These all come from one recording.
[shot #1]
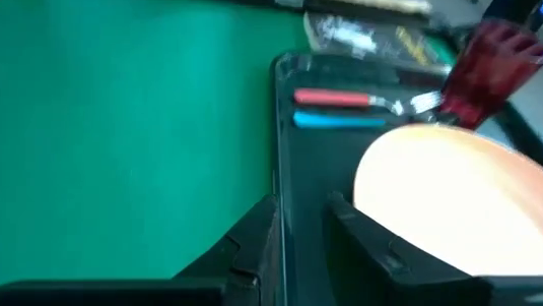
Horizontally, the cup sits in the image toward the right.
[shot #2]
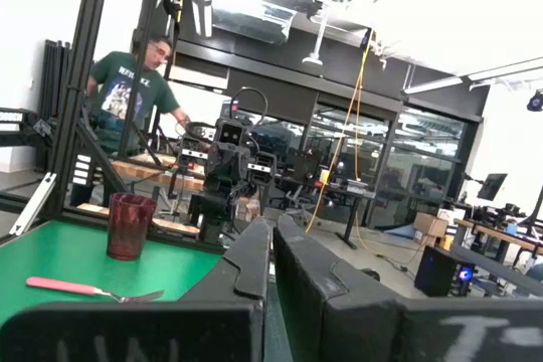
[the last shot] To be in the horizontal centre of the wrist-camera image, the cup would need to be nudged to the right.
